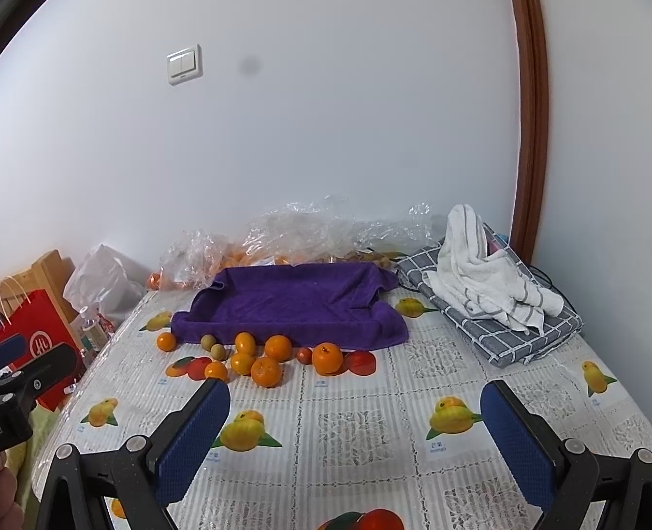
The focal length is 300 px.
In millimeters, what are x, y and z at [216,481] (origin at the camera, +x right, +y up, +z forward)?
(-125, -224, 240)

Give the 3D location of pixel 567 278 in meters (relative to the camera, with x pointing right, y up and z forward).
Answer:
(0.531, -0.016, 0.503)

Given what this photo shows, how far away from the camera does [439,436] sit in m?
0.27

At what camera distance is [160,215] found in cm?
71.2

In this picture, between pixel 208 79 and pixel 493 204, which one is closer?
pixel 208 79

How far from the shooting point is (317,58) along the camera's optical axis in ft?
1.75

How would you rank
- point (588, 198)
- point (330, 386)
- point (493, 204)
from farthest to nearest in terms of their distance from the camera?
1. point (493, 204)
2. point (588, 198)
3. point (330, 386)

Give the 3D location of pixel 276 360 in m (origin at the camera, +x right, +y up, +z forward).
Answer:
(-0.072, -0.133, 0.406)

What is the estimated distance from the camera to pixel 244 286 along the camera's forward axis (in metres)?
0.62

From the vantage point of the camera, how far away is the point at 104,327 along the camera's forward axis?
0.61m

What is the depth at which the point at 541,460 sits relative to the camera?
0.167 feet

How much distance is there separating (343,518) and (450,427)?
6.14 inches

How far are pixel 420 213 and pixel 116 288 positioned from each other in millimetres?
777

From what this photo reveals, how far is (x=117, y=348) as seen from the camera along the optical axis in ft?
1.51

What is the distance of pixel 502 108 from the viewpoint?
1.795 ft

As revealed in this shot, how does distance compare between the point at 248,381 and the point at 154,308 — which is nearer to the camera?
the point at 248,381

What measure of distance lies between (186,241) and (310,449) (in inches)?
21.94

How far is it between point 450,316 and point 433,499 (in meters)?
0.29

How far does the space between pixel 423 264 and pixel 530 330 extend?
0.25 meters

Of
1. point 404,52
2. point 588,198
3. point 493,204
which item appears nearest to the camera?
point 588,198

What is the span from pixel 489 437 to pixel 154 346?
1.780 feet

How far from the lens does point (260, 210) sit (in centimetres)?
69.9
